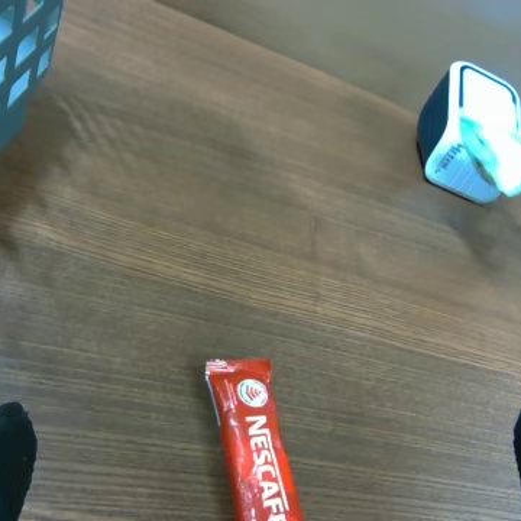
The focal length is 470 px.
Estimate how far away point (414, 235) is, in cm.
39.3
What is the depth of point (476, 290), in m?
0.38
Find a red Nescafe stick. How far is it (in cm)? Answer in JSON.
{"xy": [265, 494], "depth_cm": 18.9}
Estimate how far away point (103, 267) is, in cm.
24.8
